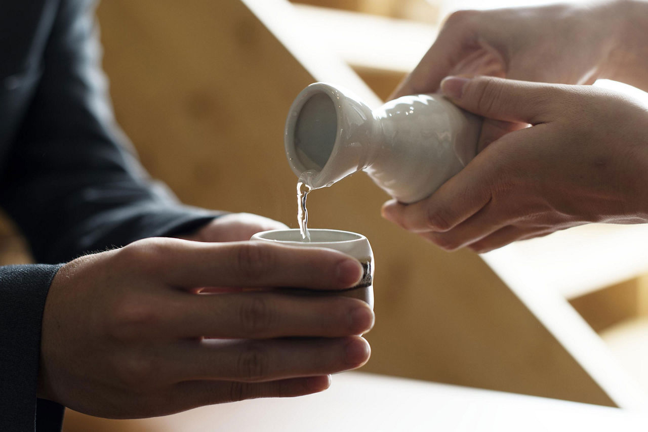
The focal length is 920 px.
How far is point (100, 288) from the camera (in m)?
0.341
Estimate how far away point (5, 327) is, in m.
0.351
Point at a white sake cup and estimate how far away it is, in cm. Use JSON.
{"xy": [337, 244], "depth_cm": 35.8}
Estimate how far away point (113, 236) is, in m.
0.549
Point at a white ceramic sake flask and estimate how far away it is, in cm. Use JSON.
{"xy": [379, 140], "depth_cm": 40.0}
